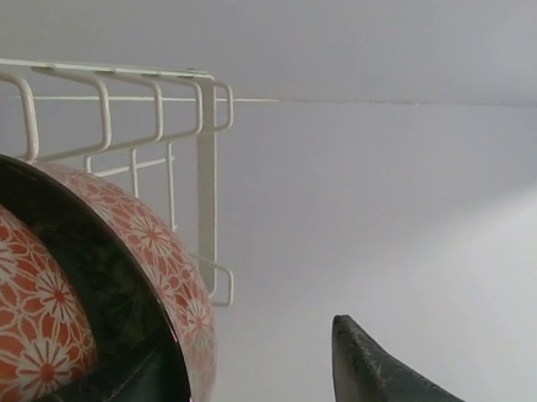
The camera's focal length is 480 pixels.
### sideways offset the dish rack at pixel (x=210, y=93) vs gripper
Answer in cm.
Left 4.1 cm

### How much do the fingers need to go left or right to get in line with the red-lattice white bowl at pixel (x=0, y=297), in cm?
Left 4.2 cm

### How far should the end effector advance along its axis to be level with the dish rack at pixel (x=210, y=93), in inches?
8.0 in

